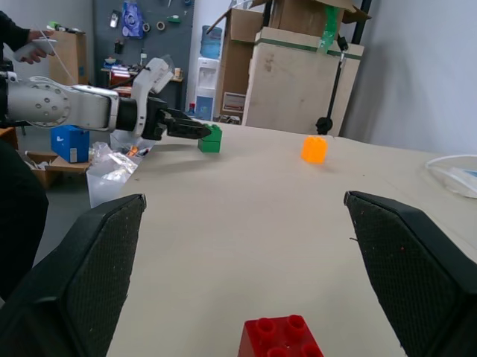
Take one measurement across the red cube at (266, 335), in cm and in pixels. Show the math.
Physical span ~ 3.4 cm
Endpoints: (241, 335), (312, 335)
Span in the image = 312 - 241 = 71 px
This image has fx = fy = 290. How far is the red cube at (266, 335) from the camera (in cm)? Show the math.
Depth = focal length * physical span / span in the image = 290 * 3.4 / 71 = 13.9 cm
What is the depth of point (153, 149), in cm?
46.6
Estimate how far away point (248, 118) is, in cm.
130.3
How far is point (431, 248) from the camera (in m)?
0.064
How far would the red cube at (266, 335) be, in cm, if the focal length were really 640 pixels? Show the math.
Depth = focal length * physical span / span in the image = 640 * 3.4 / 71 = 30.6 cm
